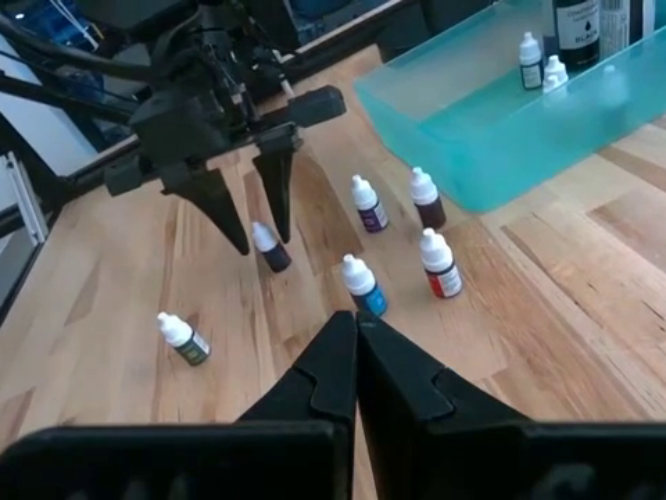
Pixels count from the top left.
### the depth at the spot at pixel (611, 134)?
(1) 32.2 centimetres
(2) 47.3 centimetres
1

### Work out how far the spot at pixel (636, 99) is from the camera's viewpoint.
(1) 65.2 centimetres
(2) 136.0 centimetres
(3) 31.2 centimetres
3

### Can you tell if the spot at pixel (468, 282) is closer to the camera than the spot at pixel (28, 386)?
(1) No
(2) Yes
2

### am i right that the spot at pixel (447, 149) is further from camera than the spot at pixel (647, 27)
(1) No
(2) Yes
1

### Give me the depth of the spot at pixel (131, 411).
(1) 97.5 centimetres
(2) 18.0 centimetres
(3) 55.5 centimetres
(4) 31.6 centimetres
4

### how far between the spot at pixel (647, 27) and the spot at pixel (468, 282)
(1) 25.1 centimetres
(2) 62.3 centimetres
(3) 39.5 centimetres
1

